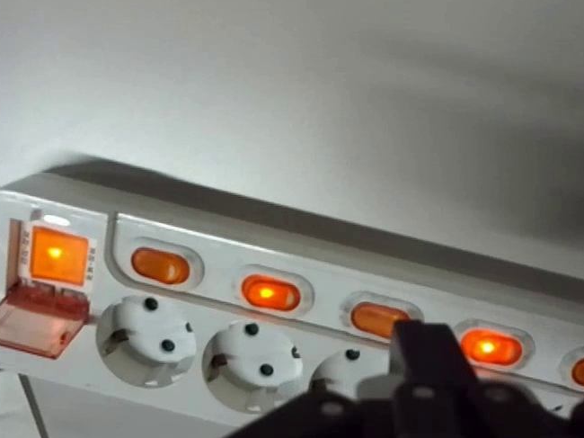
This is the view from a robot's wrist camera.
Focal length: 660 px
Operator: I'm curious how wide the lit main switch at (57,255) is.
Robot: about 0.9 inches
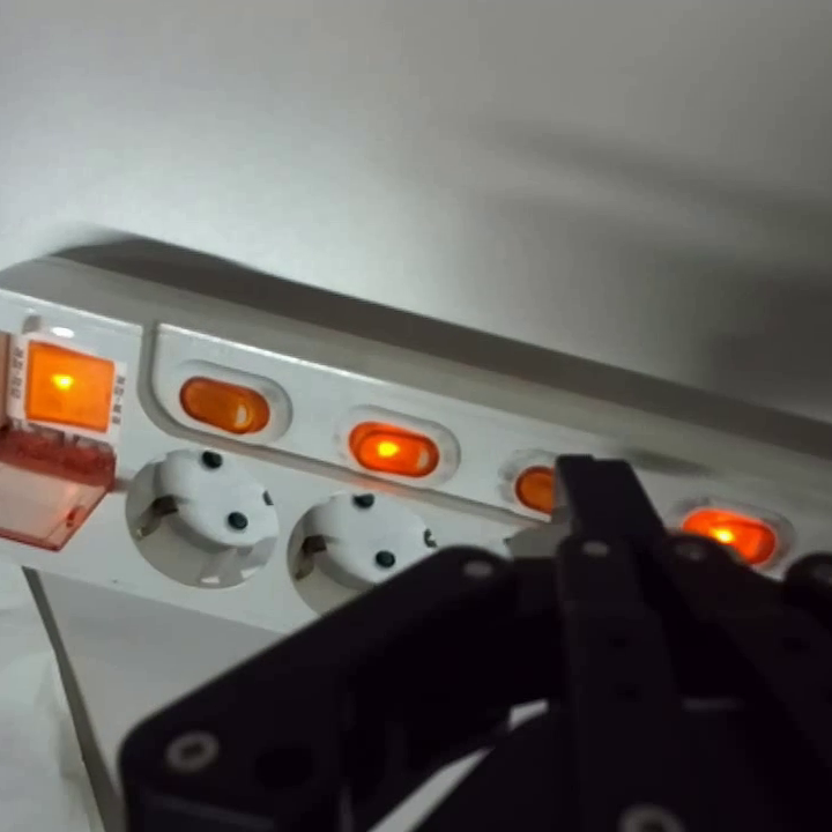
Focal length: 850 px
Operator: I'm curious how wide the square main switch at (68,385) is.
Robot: about 0.9 inches
